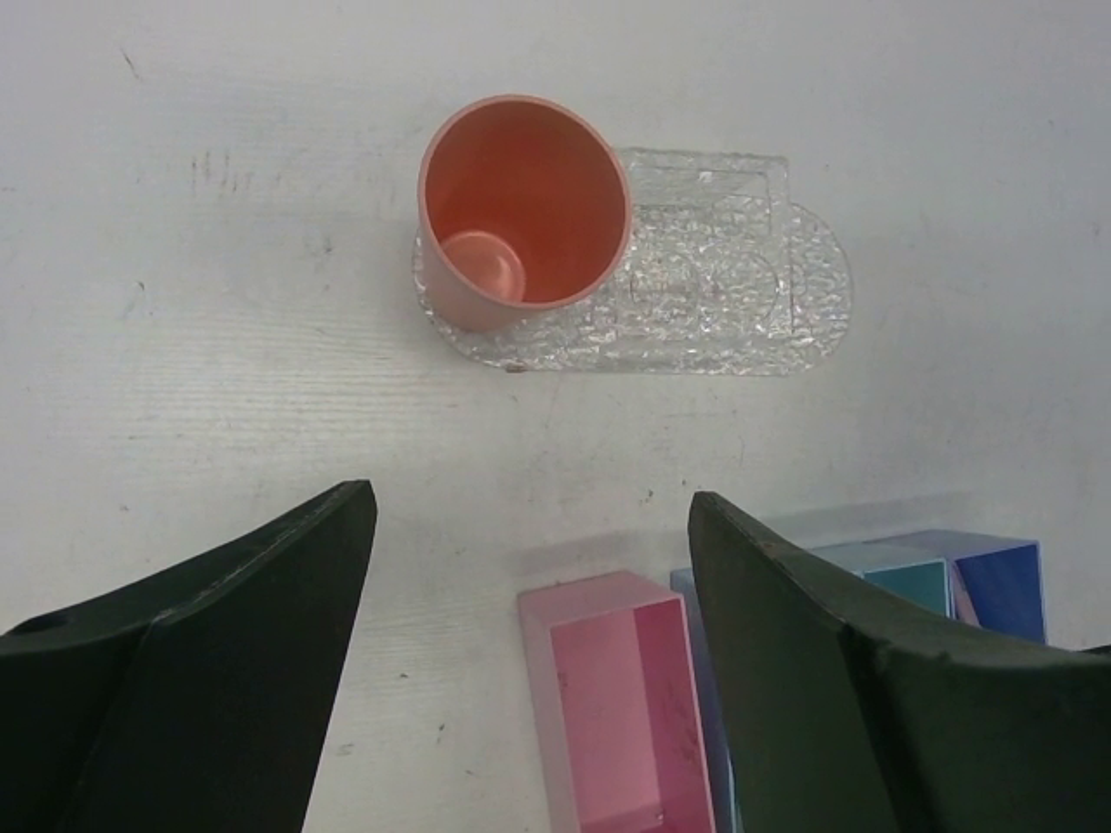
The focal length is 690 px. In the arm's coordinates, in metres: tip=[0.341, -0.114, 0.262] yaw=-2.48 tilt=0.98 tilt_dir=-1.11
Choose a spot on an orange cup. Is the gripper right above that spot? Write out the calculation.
Orange cup: pixel (526, 207)
Where the gripper would land: (421, 481)
Offset right in the image: about 0.045 m
Offset up in the image: about 0.142 m
Image right, in the arm's axes = (cos(yaw), sin(yaw)) = (cos(-2.48), sin(-2.48)) = (-0.789, -0.614)
Image up, in the arm's axes = (-sin(yaw), cos(yaw)) = (0.614, -0.789)
Move = offset right * image right + offset up * image up = 0.045 * (-0.789, -0.614) + 0.142 * (0.614, -0.789) = (0.052, -0.140) m
Target = tip + move = (0.341, -0.114) + (0.052, -0.140) = (0.393, -0.254) m
Length of the move = sqrt(0.052^2 + (-0.140)^2) = 0.149 m
Lined up (within 0.02 m)? 0.149 >= 0.02, so no
